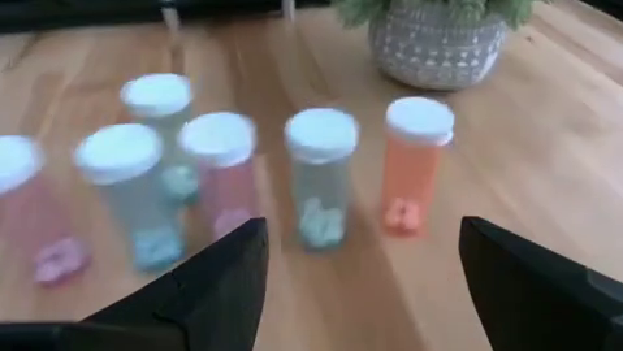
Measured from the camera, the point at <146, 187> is 157 mm away.
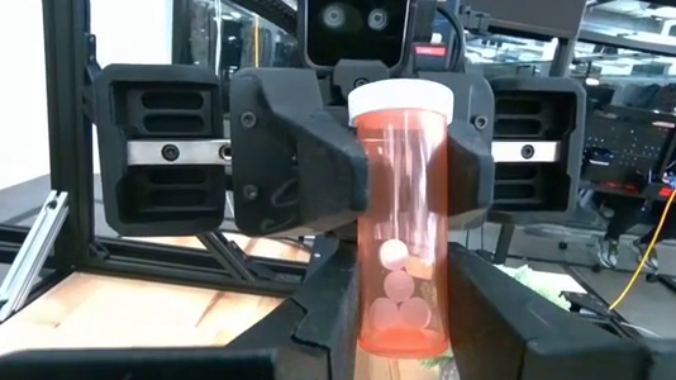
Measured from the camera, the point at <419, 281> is 96 mm away.
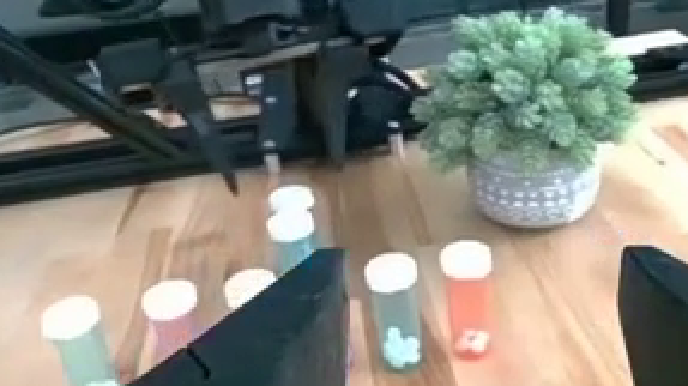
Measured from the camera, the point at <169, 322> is 411 mm away.
